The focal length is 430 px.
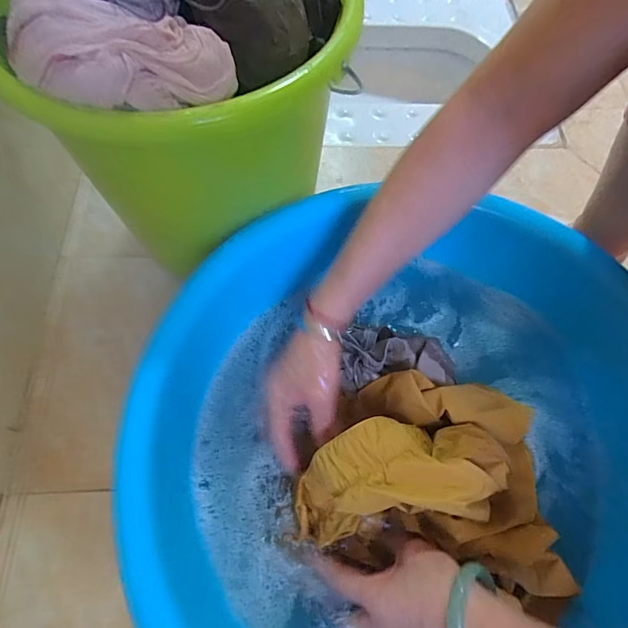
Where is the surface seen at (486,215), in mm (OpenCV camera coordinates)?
(181, -103, 449)

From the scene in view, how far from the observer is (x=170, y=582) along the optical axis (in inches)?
13.37

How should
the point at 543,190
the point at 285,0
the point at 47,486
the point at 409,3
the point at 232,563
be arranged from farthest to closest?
the point at 409,3
the point at 543,190
the point at 47,486
the point at 232,563
the point at 285,0

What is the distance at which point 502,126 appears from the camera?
0.31m

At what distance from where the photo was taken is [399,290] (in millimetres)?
492

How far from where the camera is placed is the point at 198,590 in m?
0.35

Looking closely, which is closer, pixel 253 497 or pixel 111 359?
pixel 253 497

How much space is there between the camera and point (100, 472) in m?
0.48

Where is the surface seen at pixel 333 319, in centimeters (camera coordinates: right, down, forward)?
(1.7, 0.5, 37.9)

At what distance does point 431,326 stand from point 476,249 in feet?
0.33

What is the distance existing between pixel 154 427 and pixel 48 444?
0.620 ft

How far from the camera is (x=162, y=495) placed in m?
0.38

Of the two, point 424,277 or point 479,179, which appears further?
point 424,277

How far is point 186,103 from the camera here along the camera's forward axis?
1.019 ft

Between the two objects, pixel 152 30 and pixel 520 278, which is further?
pixel 520 278

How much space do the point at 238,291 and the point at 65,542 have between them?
0.32m

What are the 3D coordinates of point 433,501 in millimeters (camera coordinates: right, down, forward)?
(92, 144, 329)

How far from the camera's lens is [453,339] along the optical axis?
1.543 ft

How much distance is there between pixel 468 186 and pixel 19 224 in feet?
1.58

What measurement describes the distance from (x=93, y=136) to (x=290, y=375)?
0.787 feet

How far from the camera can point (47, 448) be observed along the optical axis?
495 mm

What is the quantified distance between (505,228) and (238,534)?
0.40 metres

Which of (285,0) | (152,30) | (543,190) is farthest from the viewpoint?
(543,190)
